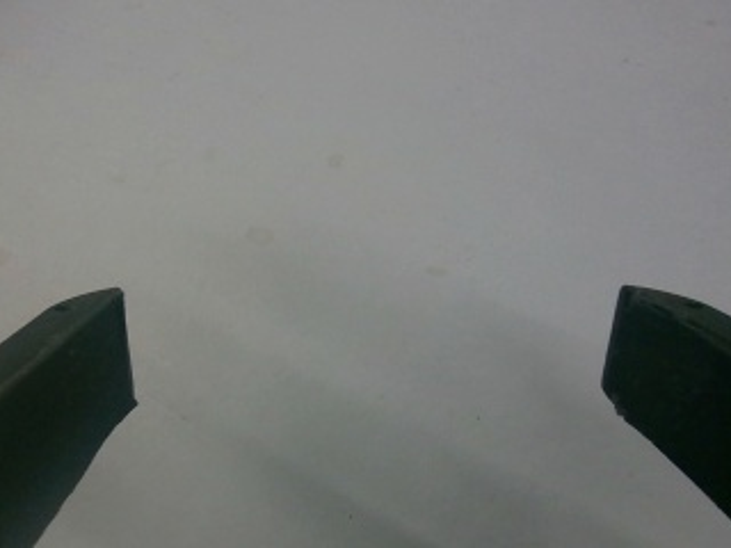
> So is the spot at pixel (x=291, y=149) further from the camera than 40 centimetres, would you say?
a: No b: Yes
a
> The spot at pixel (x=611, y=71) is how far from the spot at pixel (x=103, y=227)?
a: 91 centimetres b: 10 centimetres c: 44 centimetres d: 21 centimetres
d
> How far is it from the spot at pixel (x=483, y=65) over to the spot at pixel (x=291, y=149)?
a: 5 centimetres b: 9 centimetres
b
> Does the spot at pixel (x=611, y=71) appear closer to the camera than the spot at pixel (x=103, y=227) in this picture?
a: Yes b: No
b
